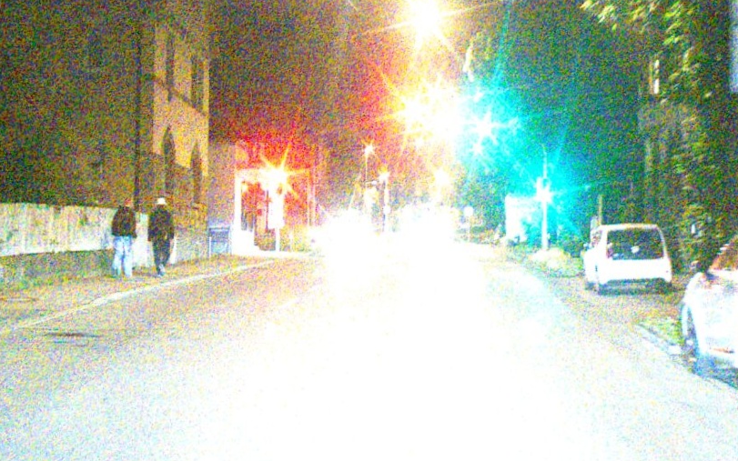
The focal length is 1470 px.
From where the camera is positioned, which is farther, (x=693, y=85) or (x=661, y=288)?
(x=661, y=288)

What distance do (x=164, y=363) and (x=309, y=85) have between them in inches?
1962

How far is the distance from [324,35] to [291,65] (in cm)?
494

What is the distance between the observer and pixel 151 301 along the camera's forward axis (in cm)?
2762

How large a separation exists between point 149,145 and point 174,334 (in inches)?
864

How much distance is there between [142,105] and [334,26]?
1195 inches

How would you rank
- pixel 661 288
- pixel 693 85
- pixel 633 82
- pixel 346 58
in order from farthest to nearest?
pixel 346 58, pixel 633 82, pixel 661 288, pixel 693 85

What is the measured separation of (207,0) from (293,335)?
30.9 meters

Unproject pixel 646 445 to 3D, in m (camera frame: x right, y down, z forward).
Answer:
(1.95, 1.44, 10.25)

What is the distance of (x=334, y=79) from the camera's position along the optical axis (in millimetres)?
67187

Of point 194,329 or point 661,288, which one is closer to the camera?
point 194,329

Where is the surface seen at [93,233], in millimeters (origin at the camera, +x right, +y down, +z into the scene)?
(-6285, 61, 33863)

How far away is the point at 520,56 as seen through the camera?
158ft

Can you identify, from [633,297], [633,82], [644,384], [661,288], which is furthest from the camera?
[633,82]

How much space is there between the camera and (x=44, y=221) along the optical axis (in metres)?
29.9

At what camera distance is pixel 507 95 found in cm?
4794

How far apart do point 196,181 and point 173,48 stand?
5863 mm

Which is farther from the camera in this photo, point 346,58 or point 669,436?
point 346,58

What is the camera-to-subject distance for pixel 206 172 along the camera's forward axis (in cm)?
4931

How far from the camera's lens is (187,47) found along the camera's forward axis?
45.8 metres

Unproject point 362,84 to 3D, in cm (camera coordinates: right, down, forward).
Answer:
(-29, -639, 6730)

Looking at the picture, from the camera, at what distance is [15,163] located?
1185 inches

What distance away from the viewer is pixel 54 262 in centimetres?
3023
